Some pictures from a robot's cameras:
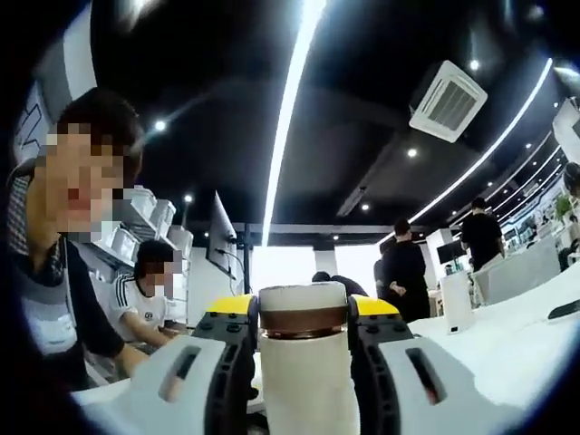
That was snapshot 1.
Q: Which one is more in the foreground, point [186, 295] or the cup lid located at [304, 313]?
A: The cup lid located at [304, 313]
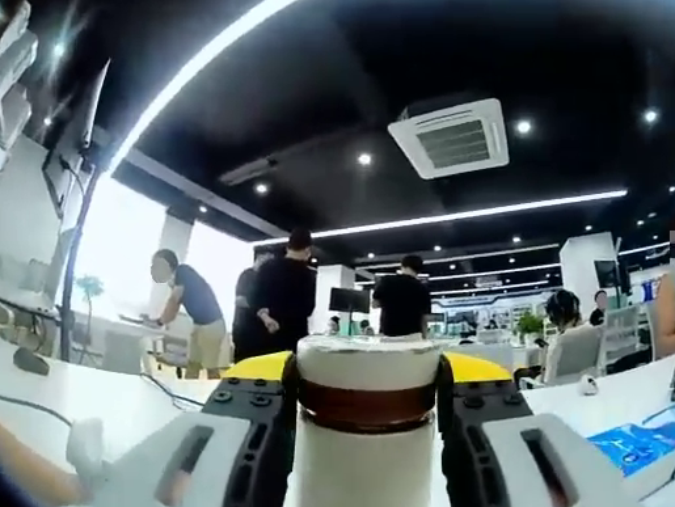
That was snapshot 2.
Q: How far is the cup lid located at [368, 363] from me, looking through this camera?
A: About 0.09 metres
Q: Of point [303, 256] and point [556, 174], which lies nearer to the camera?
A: Point [303, 256]
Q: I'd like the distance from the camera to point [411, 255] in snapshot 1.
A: About 1.66 metres
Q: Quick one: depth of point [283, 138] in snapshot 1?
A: About 1.89 metres
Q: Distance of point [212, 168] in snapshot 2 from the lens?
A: About 3.38 metres
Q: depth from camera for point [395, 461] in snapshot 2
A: About 0.08 metres
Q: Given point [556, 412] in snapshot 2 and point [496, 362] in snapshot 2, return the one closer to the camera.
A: Point [556, 412] in snapshot 2
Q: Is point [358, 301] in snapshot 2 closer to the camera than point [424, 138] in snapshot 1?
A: No
